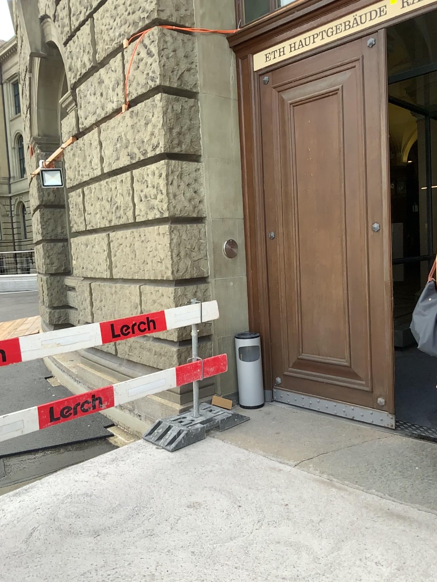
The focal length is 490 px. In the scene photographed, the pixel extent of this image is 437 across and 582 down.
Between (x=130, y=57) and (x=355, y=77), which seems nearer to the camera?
(x=355, y=77)

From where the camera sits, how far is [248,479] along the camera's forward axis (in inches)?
116

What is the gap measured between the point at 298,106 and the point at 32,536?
11.2 ft

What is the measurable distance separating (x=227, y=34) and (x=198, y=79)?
1.62ft

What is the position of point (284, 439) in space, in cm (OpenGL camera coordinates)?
(47, -107, -348)

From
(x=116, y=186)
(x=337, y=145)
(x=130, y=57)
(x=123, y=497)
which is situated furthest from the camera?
(x=116, y=186)

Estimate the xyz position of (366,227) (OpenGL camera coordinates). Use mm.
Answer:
(1064, 449, -3518)

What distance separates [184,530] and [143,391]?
1.16 metres

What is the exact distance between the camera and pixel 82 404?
3.17m

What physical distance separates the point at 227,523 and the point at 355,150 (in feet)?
8.55

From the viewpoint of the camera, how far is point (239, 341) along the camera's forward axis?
4.14 metres

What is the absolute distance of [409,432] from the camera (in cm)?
350

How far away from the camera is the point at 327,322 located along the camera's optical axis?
3840mm

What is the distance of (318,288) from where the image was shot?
388 centimetres

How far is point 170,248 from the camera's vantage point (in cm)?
396

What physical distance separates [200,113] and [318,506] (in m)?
3.10

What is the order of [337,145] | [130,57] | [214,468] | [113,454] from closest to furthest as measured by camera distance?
1. [214,468]
2. [113,454]
3. [337,145]
4. [130,57]

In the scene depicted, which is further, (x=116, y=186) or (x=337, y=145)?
(x=116, y=186)

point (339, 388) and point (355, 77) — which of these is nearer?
point (355, 77)

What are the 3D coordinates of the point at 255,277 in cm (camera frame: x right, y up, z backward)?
(31, 10, -427)

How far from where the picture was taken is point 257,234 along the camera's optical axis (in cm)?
421

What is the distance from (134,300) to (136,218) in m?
0.77

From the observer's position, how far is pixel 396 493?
265 centimetres
